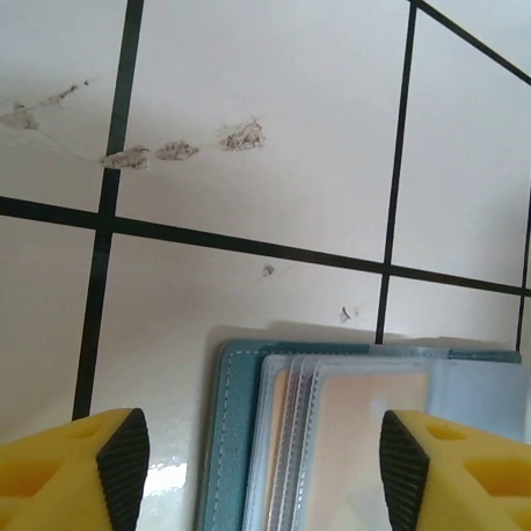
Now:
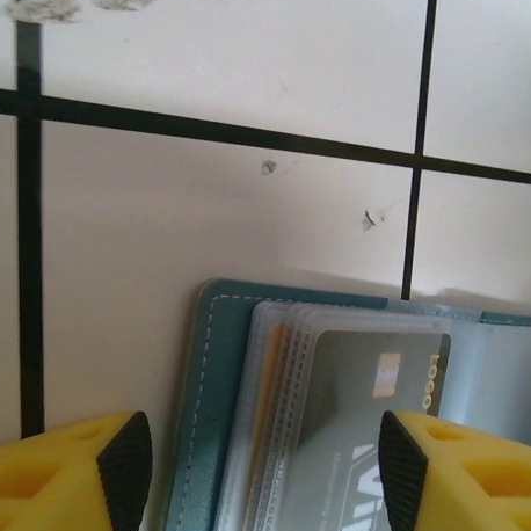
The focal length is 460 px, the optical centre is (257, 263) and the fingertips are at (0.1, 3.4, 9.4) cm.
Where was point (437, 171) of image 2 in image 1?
[403, 277]
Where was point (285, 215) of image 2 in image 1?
[279, 307]
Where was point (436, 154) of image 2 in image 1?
[402, 264]
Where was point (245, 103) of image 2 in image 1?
[253, 223]
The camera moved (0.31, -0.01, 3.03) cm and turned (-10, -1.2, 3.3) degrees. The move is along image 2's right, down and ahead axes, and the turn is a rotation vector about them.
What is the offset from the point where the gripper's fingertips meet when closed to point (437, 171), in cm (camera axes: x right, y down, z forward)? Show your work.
Same point in image 1: (403, 277)
Lens distortion: small
Without the rotation = (403, 277) rotated by (10, 1.2, -3.3) degrees = (414, 187)
Shift in x = 414 - 437 = -23 px
Pixels from centre = 414 - 257 = 157 px
Depth = (focal length × move right - pixels from centre × move ahead) / shift = (460 × 0.31 - 157 × 3.03) / (-23) = (142.6 - 475.71) / (-23) = -333.11 / (-23) = 14.5 cm
Right of the camera = (x - centre x) × depth / focal length = (437 - 257) × 14.5 / 460 = 5.7 cm
Down from the camera = (y - centre y) × depth / focal length = (171 - 263) × 14.5 / 460 = -2.9 cm
Offset = (right, down, depth) - fingertips = (5.7, -2.9, 14.5) - (0.1, 3.4, 9.4) = (5.6, -6.3, 5.1) cm
Is that point where the fingertips would close? no
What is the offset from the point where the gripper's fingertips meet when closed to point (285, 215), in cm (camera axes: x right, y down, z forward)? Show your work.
Same point in image 1: (279, 307)
Lens distortion: small
Without the rotation = (279, 307) rotated by (10, 1.2, -3.3) degrees = (289, 225)
Shift in y = 225 - 215 = 10 px
Pixels from centre = 225 - 263 = -38 px
Depth = (focal length × move down - pixels from centre × move ahead) / shift = (460 × (-0.01) - (-38) × 3.03) / 10 = (-4.6 - (-115.14)) / 10 = 110.54 / 10 = 11.1 cm
Right of the camera = (x - centre x) × depth / focal length = (285 - 257) × 11.1 / 460 = 0.7 cm
Down from the camera = (y - centre y) × depth / focal length = (215 - 263) × 11.1 / 460 = -1.2 cm
Offset = (right, down, depth) - fingertips = (0.7, -1.2, 11.1) - (0.1, 3.4, 9.4) = (0.6, -4.6, 1.7) cm
Is that point where the fingertips would close? no
